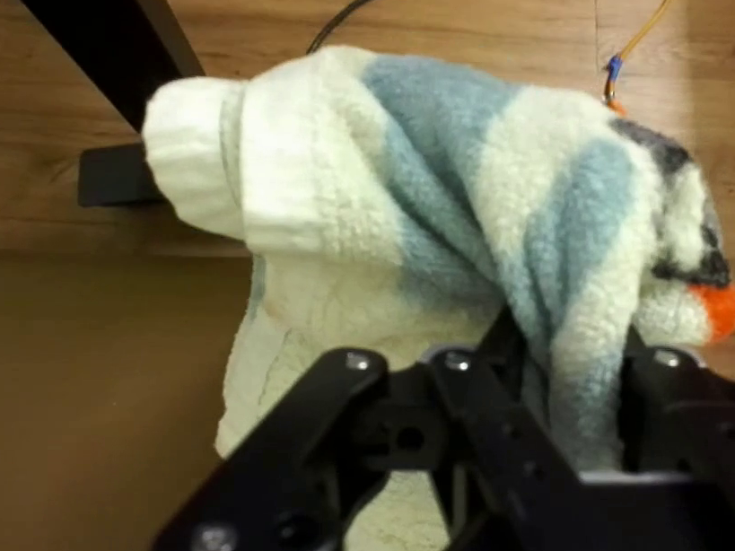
Could you estimate how far the point at 16,370 is from the camera?
Answer: The camera is 0.455 m from the point at 16,370.
In this picture, how far from the camera is the point at 244,505?
Answer: Roughly 0.093 m from the viewpoint.
How far is the towel at 436,206 from me, looking through this camera?
Answer: The depth is 0.152 m.
Find the difference in distance from the camera, the point at 194,310 versus the point at 567,292.
Answer: By about 0.323 m.
Let me know the depth of the point at 83,397.
Answer: Looks like 0.445 m.
depth of the point at 230,342
Answer: Approximately 0.448 m.
What depth does the camera see the point at 70,472 at?
Answer: 0.432 m.
